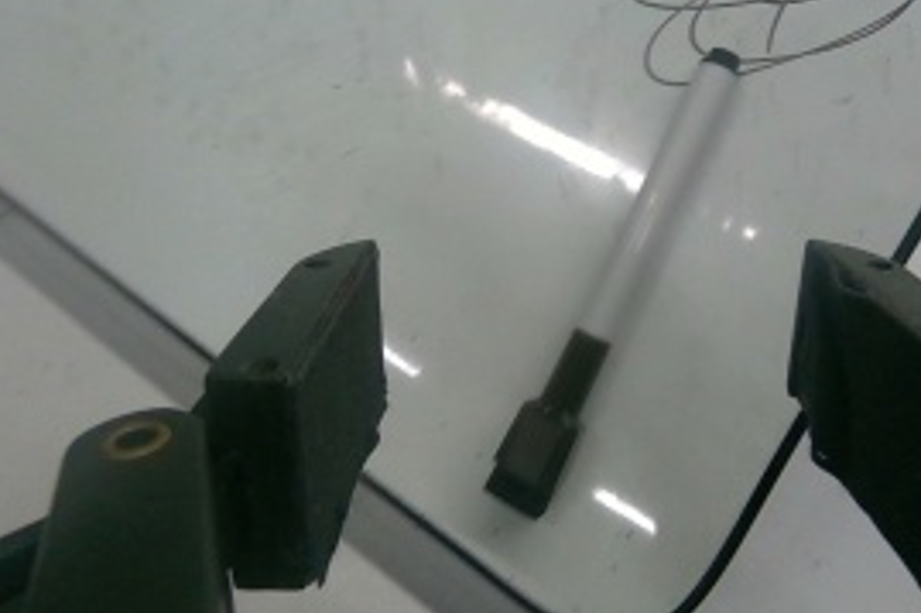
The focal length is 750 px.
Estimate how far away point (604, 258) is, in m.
0.19
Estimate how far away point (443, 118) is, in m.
0.20
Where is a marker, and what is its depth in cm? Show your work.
Location: (532, 457)
Endpoints: (511, 503), (718, 48)
Apparent size = sqrt((718 - 511)^2 + (503 - 48)^2) = 500 px
Actual size: about 12.2 cm
Distance = focal length * actual size / apparent size = 750 * 12.2 / 500 = 18.3 cm
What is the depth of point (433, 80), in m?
0.21
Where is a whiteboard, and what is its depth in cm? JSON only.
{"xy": [268, 53], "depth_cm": 22.5}
